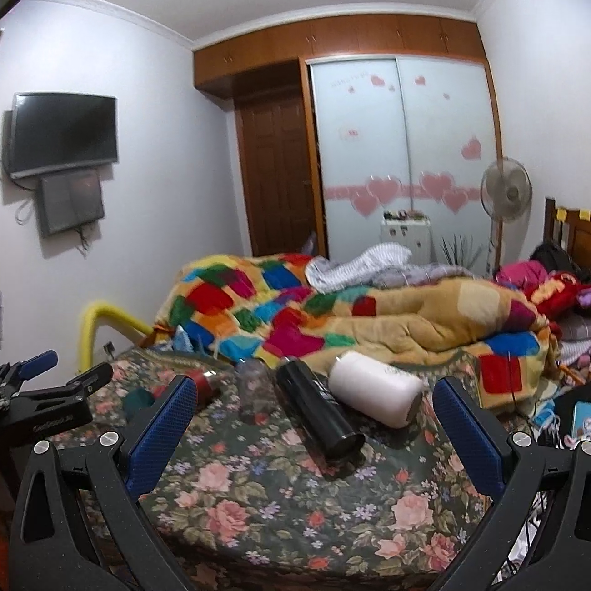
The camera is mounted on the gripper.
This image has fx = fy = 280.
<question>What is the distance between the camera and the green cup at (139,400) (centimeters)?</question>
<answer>Depth: 40.1 centimeters.</answer>
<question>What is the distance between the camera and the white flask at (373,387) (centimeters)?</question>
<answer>Depth: 38.0 centimeters.</answer>
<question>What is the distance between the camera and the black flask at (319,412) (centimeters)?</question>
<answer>Depth: 36.7 centimeters.</answer>
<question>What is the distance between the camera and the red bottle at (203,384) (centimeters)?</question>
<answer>Depth: 47.0 centimeters.</answer>
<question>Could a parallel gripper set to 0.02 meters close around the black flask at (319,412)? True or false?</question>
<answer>false</answer>
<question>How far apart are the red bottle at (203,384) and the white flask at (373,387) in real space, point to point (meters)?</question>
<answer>Roughly 0.299 meters.</answer>
